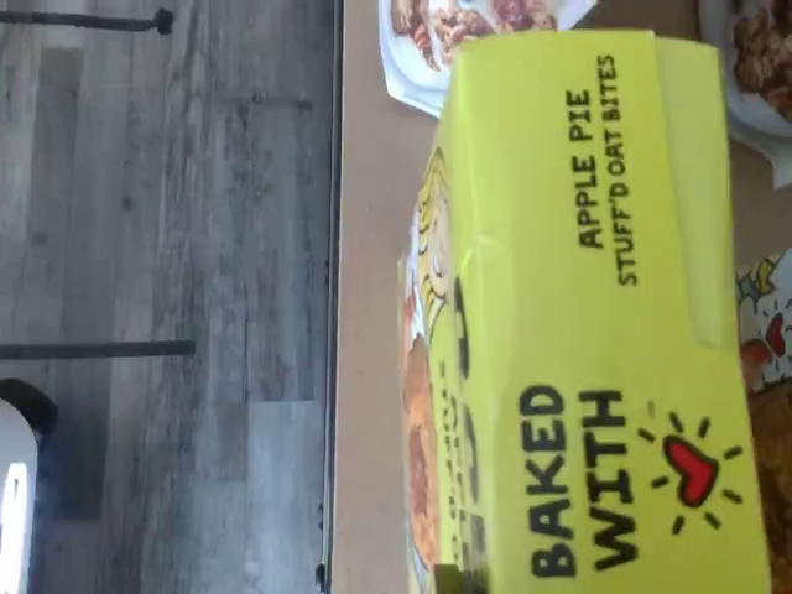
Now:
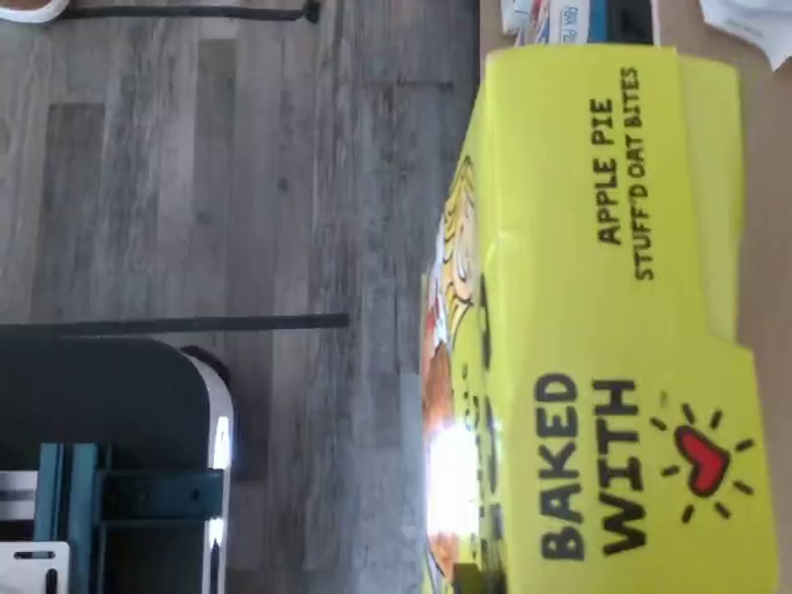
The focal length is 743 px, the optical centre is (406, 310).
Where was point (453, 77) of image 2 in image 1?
[311, 95]
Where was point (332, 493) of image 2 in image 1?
[171, 530]
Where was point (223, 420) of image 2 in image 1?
[17, 466]
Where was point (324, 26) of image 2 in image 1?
[177, 38]
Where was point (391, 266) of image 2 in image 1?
[242, 290]
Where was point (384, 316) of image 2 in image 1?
[233, 342]
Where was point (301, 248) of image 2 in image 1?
[145, 270]
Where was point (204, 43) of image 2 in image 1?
[47, 53]
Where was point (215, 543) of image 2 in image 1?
out of view
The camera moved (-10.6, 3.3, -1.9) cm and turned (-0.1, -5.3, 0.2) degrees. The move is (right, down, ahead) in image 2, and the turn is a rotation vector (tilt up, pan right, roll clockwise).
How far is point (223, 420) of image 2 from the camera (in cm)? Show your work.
In image 1: (17, 466)
Lens distortion: small
Corrected for the turn = (17, 466) rotated by (0.1, 5.3, -0.2) degrees = (101, 459)
Disparity in x = 101 - 223 = -122 px
Pixels from centre = 101 - 406 = -305 px
Depth = (focal length * move right - pixels from centre * move ahead) / disparity = (743 * (-10.6) - (-305) * (-1.9)) / (-122) = (-7875.8 - 579.5) / (-122) = -8455.3 / (-122) = 69.3 cm
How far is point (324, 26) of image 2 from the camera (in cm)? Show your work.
In image 1: (177, 38)
Lens distortion: small
Corrected for the turn = (177, 38) rotated by (0.1, 5.3, -0.2) degrees = (249, 44)
Disparity in x = 249 - 324 = -75 px
Pixels from centre = 249 - 406 = -157 px
Depth = (focal length * move right - pixels from centre * move ahead) / disparity = (743 * (-10.6) - (-157) * (-1.9)) / (-75) = (-7875.8 - 298.3) / (-75) = -8174.1 / (-75) = 109.0 cm
